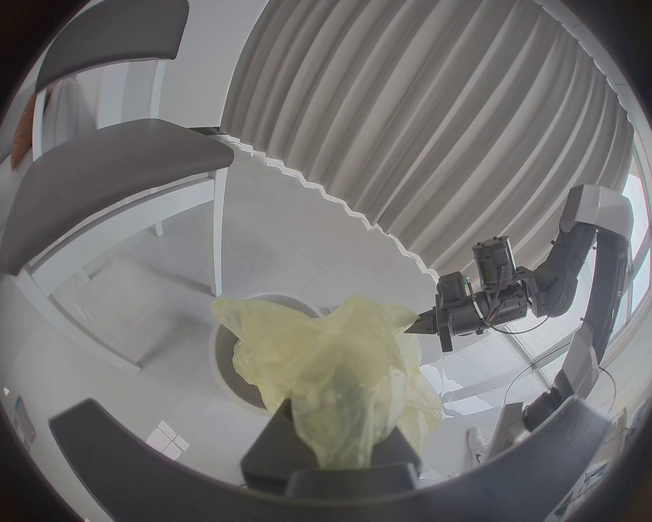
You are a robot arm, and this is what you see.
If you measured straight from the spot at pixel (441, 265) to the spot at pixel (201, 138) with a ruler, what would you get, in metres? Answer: I get 1.573 metres.
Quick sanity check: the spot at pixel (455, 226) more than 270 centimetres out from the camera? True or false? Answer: False.
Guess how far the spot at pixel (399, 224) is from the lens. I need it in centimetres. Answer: About 130.3 centimetres from the camera.
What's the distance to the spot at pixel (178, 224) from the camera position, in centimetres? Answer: It's roughly 60.6 centimetres from the lens.
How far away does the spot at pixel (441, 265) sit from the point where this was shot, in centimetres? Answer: Roughly 126.9 centimetres.
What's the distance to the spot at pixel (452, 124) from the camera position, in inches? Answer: 30.7 inches.
